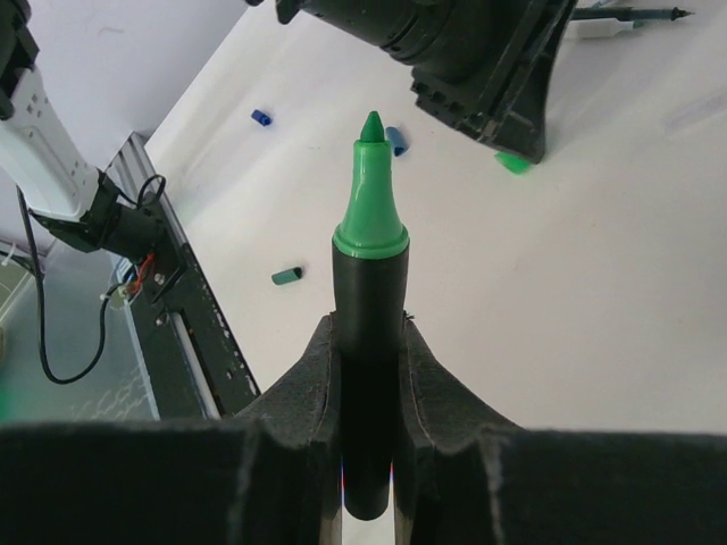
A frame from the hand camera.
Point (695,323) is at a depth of 27 cm.
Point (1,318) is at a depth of 93 cm.
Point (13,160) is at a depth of 44 cm.
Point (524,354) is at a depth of 32 cm.
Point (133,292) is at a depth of 65 cm.
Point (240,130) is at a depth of 65 cm.
